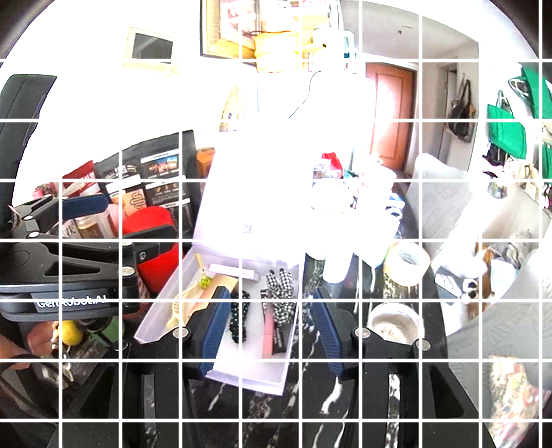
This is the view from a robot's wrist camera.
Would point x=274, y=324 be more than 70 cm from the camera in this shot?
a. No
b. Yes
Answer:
a.
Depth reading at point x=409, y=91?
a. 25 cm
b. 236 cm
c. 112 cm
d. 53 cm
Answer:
b.
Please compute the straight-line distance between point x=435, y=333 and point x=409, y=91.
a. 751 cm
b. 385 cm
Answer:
b.
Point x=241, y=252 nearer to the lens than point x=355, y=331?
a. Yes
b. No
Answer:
b.
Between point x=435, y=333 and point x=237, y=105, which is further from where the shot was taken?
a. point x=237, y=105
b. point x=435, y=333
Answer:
a.
